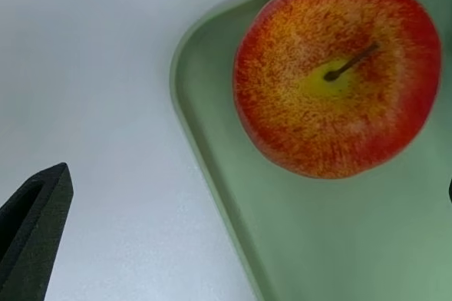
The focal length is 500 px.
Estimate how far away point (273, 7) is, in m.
0.182
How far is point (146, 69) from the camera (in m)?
0.241
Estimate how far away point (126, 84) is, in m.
0.242
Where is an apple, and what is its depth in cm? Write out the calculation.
Position in the image: (337, 64)
Edges: (249, 27), (424, 122)
Span in pixels = sqrt((424 - 249)^2 + (122 - 27)^2) = 199 px
True span: about 7.2 cm
Depth = focal length * true span / span in pixels = 500 * 7.2 / 199 = 18.1 cm
